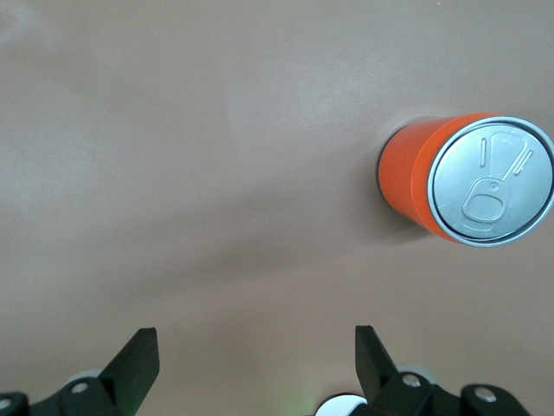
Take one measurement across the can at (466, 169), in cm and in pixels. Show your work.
Real span ≈ 16.6 cm
Opposite edges: (466, 114), (466, 243)
Apparent span = 243 - 114 = 129 px
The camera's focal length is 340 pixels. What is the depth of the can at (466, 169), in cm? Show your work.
Distance = focal length × real span / apparent span = 340 × 16.6 / 129 = 43.8 cm
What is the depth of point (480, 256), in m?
0.65
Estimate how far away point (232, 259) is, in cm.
66.1
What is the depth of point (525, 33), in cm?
56.2
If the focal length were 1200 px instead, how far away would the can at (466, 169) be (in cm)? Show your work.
Distance = focal length × real span / apparent span = 1200 × 16.6 / 129 = 154.4 cm
